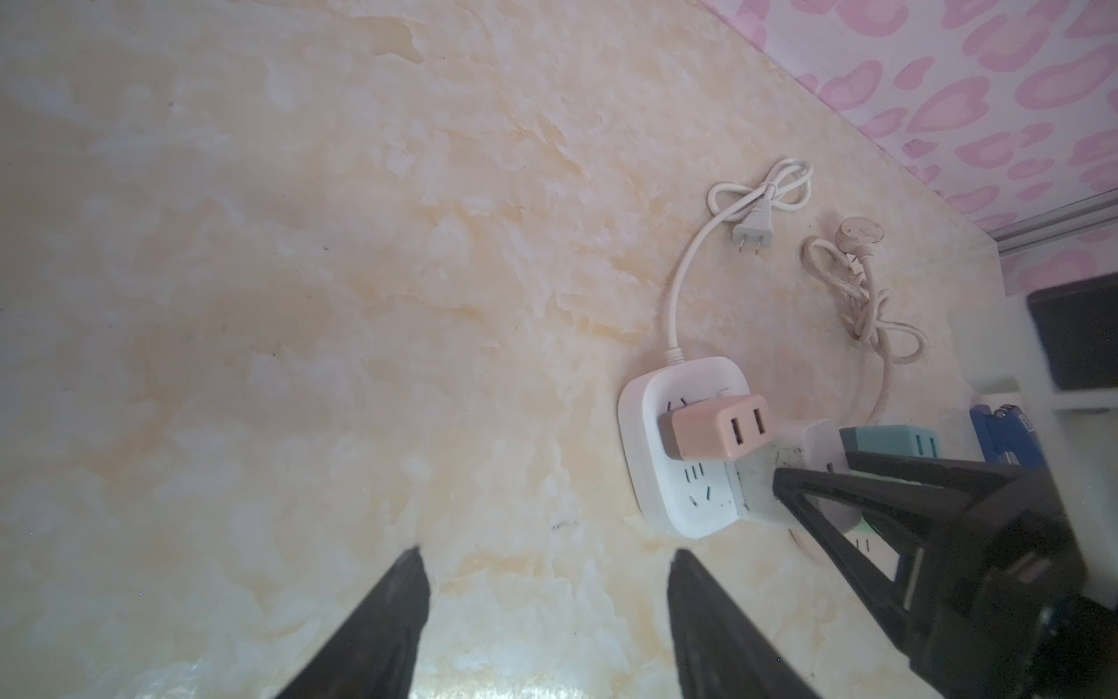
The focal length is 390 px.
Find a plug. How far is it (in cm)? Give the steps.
Pixel: (716, 428)
Edge pixels: (663, 442), (771, 418)
Size in the image = sqrt((771 - 663)^2 + (442 - 418)^2) = 111 px
Actual size: about 6.0 cm
Distance from the camera = focal length * actual size / size in the image = 390 * 6.0 / 111 = 21.1 cm
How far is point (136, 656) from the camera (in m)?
0.152
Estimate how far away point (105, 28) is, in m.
0.185
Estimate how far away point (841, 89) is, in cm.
47.8
